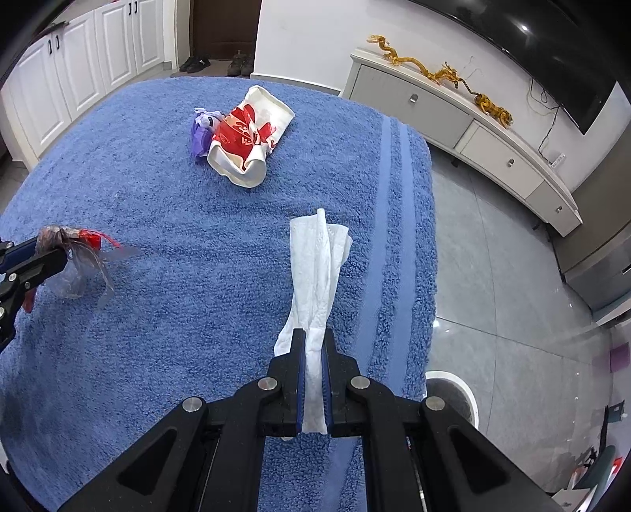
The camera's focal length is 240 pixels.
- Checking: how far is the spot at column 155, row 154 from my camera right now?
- Approximately 19 cm
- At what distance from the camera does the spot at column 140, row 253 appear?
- Approximately 15 cm
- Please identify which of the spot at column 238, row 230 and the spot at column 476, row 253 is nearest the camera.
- The spot at column 238, row 230
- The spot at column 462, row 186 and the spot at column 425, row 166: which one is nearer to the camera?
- The spot at column 425, row 166
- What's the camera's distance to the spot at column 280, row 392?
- Approximately 7 cm
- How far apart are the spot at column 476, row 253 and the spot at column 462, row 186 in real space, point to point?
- Approximately 43 cm
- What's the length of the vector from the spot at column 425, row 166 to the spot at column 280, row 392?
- Approximately 28 cm
